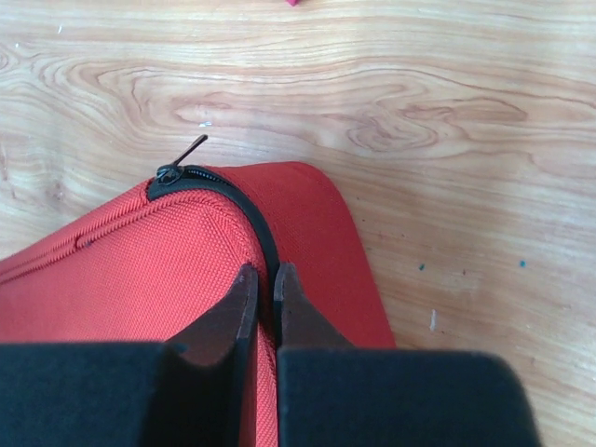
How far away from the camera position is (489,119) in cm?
18.2

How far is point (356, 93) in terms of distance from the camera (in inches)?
8.21

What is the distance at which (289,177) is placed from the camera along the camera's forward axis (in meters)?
0.189

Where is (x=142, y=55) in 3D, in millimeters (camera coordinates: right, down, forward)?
(-109, -117, 273)

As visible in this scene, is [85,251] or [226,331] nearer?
[226,331]

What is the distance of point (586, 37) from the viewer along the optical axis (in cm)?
16.1

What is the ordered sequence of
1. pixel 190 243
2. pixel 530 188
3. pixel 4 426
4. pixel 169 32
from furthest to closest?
pixel 169 32, pixel 530 188, pixel 190 243, pixel 4 426

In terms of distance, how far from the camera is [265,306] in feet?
0.332

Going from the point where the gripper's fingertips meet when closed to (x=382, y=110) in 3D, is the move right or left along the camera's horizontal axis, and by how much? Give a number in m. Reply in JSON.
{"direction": "right", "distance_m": 0.052}

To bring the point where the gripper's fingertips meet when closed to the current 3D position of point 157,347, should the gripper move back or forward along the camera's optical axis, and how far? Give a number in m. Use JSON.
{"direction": "back", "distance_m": 0.114}

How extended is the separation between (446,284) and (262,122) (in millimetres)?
137

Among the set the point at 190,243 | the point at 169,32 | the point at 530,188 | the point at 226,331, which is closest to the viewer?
the point at 226,331

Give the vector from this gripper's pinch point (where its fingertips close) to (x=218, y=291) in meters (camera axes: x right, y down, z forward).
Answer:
(-0.020, 0.007, 0.001)

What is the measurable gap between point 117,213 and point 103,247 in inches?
0.81

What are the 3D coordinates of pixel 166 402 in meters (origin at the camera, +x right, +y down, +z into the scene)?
(-0.012, 0.017, 0.037)

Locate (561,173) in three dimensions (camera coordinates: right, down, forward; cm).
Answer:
(11.3, -2.1, 17.3)

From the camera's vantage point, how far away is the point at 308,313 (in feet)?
0.315

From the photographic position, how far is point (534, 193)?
0.588ft

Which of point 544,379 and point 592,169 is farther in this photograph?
point 544,379

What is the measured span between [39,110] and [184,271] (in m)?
0.283

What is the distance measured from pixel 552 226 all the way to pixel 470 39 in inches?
3.58

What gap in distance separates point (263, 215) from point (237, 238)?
0.013 meters

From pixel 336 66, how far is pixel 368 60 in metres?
0.017

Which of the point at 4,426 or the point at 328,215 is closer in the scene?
the point at 4,426

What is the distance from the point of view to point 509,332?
0.637 feet

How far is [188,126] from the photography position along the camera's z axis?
265 millimetres

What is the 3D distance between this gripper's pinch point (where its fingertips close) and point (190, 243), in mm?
34
